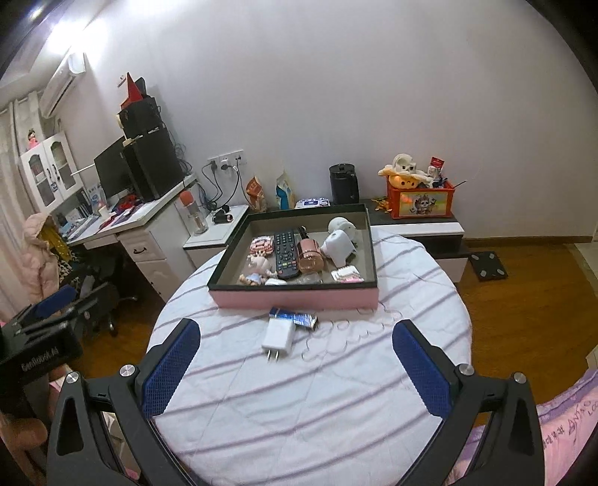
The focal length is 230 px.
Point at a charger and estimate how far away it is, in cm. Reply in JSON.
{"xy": [281, 329], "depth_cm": 32.3}
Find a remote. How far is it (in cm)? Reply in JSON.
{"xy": [285, 248], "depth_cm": 46.9}
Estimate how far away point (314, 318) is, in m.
0.34
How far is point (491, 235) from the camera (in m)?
1.18
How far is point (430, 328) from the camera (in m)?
0.28
